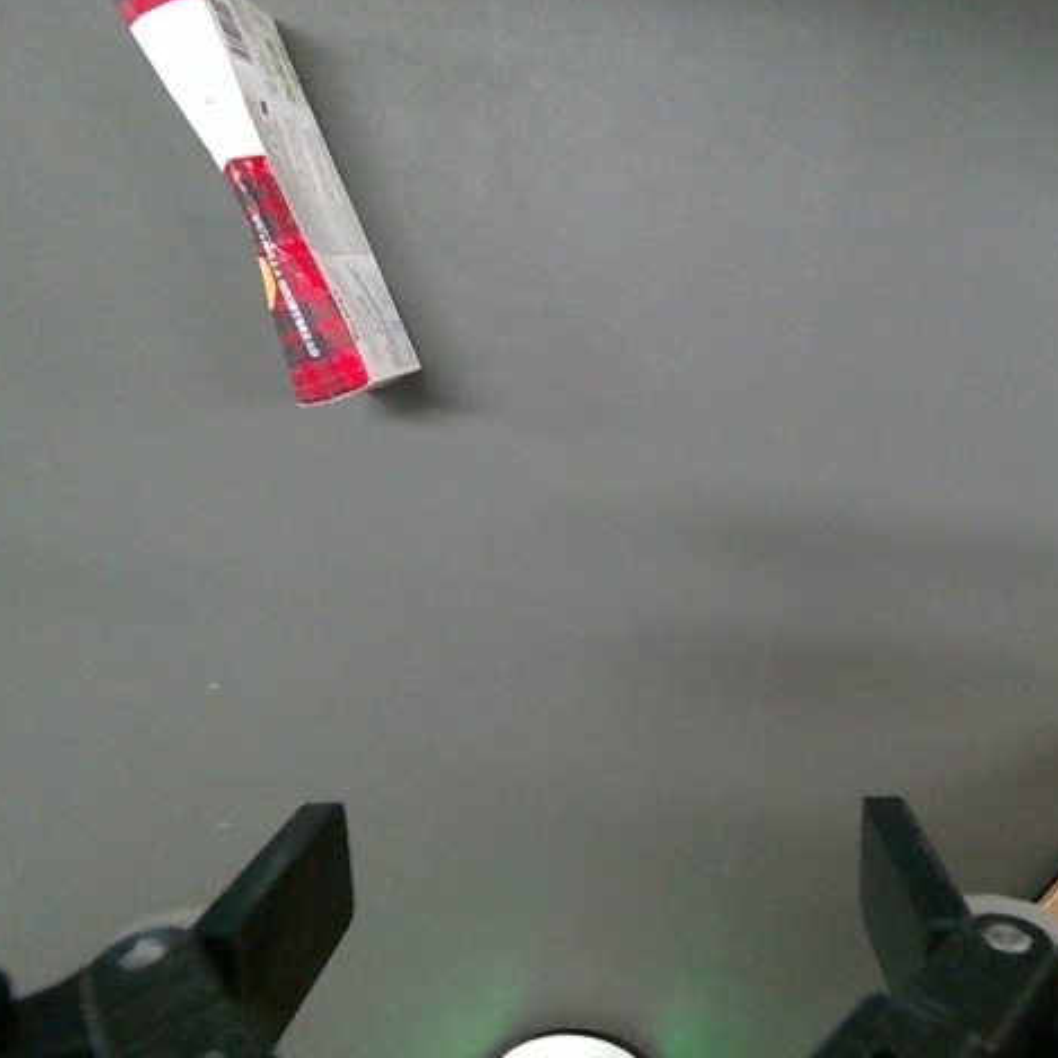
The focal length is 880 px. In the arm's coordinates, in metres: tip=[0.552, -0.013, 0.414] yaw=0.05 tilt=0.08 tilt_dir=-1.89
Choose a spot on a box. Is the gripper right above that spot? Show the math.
Box: at (274, 190)
Where the gripper would land: (659, 455)
Error right in the image: about -0.187 m
Error up in the image: about 0.150 m
Image right, in the arm's axes = (cos(yaw), sin(yaw)) = (cos(0.05), sin(0.05)) = (0.999, 0.050)
Image up, in the arm's axes = (-sin(yaw), cos(yaw)) = (-0.050, 0.999)
Move = error right * image right + error up * image up = -0.187 * (0.999, 0.050) + 0.150 * (-0.050, 0.999) = (-0.194, 0.140) m
Goal = tip + move = (0.552, -0.013) + (-0.194, 0.140) = (0.358, 0.127) m
Length of the move = sqrt((-0.194)^2 + 0.140^2) = 0.239 m
Lined up (within 0.02 m)? 0.239 >= 0.02, so no
